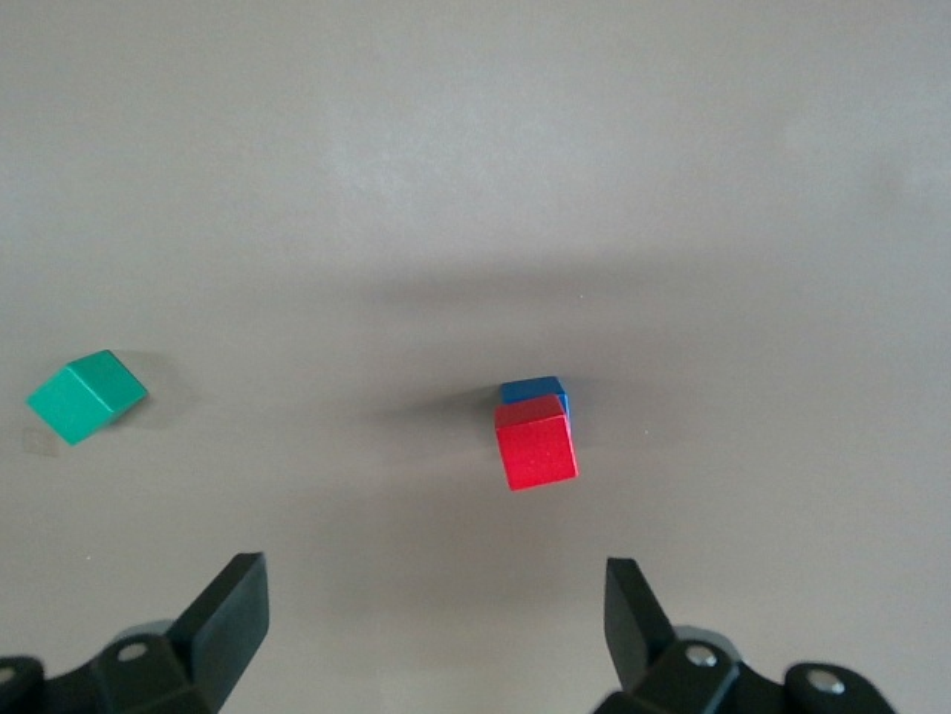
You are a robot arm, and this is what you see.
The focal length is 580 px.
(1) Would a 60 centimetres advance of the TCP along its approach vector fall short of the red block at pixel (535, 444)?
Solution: no
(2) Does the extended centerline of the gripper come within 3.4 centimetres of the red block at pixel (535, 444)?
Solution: no
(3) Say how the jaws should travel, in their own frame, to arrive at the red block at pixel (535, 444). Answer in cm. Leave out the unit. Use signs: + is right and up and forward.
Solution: (5.2, -2.6, 23.2)
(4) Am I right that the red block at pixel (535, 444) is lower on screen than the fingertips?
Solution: no
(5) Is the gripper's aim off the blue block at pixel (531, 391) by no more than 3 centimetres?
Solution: no
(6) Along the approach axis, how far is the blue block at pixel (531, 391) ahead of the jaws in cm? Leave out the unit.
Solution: 29.7
